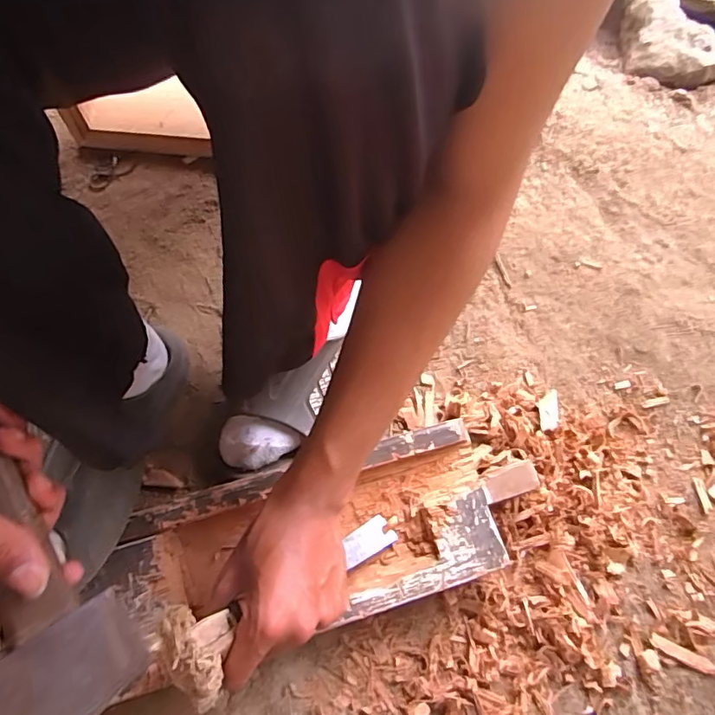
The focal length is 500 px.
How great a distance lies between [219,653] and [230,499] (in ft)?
0.44

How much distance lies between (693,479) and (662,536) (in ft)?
0.24

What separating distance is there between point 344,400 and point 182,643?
0.598ft

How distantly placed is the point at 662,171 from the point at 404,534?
0.59m

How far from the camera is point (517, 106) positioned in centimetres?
25.4

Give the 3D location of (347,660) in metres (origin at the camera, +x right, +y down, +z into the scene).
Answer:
(-0.009, 0.264, 0.434)

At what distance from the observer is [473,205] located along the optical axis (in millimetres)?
289

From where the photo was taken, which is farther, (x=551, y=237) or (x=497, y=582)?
(x=551, y=237)

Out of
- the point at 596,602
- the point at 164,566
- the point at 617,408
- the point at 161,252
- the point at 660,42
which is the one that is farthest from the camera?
the point at 660,42

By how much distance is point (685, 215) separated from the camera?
0.64 m

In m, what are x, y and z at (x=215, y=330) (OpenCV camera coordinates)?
(-0.166, -0.032, 0.584)

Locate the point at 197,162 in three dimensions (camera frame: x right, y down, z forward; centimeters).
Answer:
(-20.9, -25.5, 65.2)

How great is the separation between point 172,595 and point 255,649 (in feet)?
0.40

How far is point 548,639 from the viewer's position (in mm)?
437

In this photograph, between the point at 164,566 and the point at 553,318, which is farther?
the point at 553,318

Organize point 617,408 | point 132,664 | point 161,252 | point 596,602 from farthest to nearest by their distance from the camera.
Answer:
1. point 161,252
2. point 617,408
3. point 596,602
4. point 132,664

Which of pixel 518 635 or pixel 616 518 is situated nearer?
pixel 518 635

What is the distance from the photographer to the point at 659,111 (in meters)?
0.72

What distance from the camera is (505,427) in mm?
516

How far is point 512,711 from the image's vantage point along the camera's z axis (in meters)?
0.42

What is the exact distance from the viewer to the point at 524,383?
0.55m

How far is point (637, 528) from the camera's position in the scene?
48.4cm

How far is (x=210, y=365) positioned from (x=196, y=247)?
160 mm
